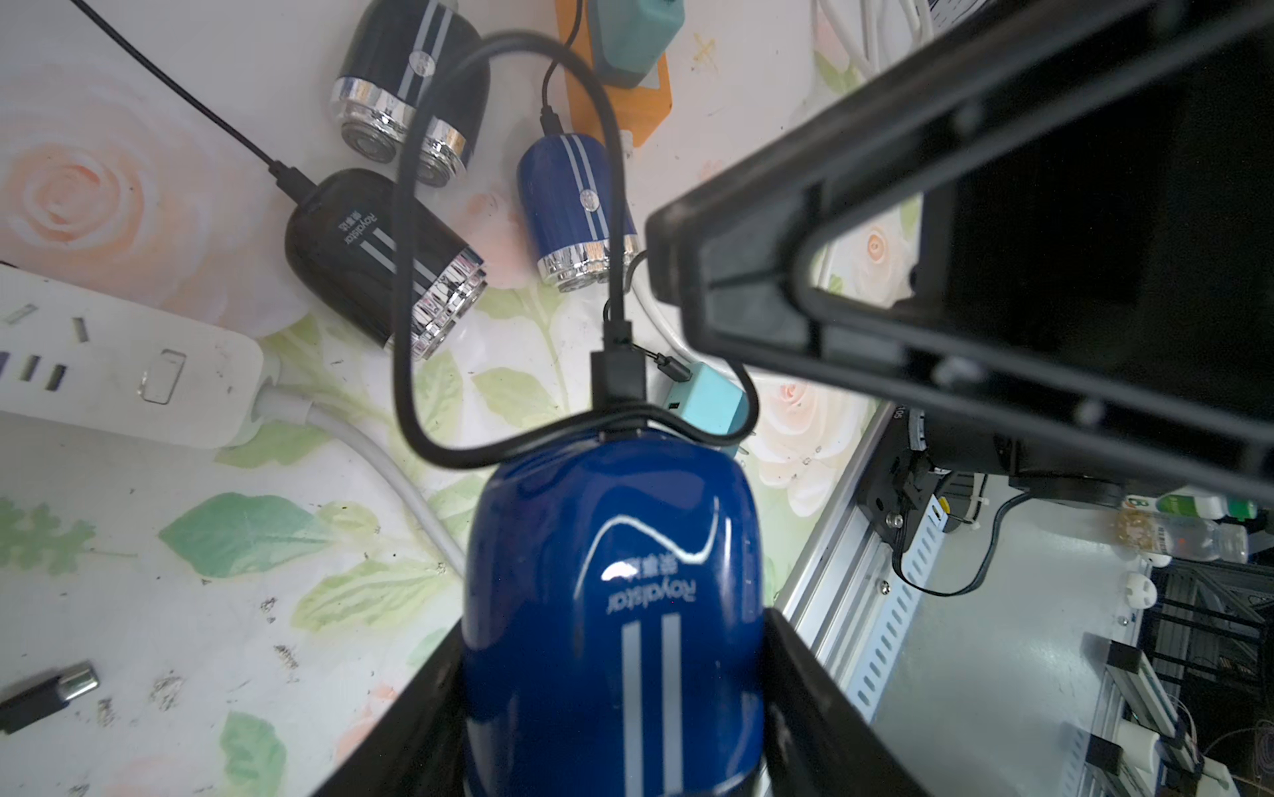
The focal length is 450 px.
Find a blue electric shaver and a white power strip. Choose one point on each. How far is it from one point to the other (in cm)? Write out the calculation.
Blue electric shaver: at (614, 587), depth ≈ 6.9 cm
White power strip: at (103, 359), depth ≈ 14.5 cm
Offset across the image ≈ 17.2 cm
Depth offset = 14.5 - 6.9 = 7.6 cm
Straight-line distance = √(offset across the image² + depth offset²) = √(17.2² + 7.6²) = 18.8 cm
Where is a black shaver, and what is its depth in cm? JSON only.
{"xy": [371, 256], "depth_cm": 17.7}
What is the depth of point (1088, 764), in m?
0.504
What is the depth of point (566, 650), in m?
0.067
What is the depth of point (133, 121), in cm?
16.9
